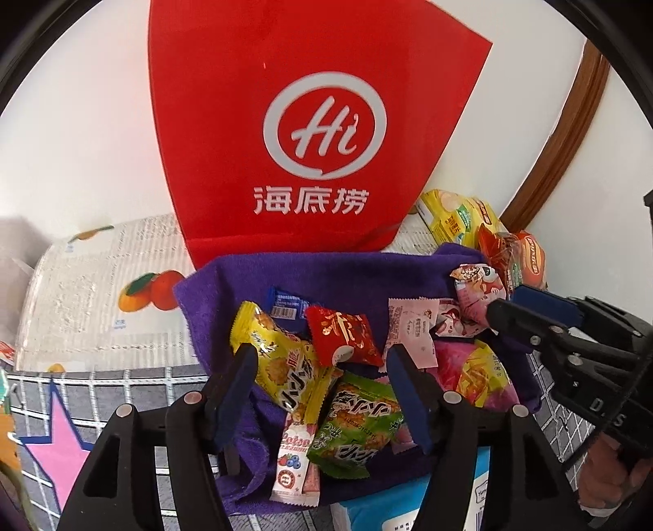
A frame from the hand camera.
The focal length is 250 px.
- range the point at 132,239 to the purple towel at pixel 367,274: 29 centimeters
- estimated depth of the purple towel at pixel 367,274: 25 centimeters
- the point at 208,314 depth: 18 centimeters
- the yellow packet at pixel 278,360 depth (from camera): 15 centimeters
- range offset the point at 455,228 behind the green packet at pixel 355,425: 17 centimeters
- the red packet at pixel 343,335 observed depth: 19 centimeters
- camera range to the red paper bag at pixel 318,143: 15 centimeters
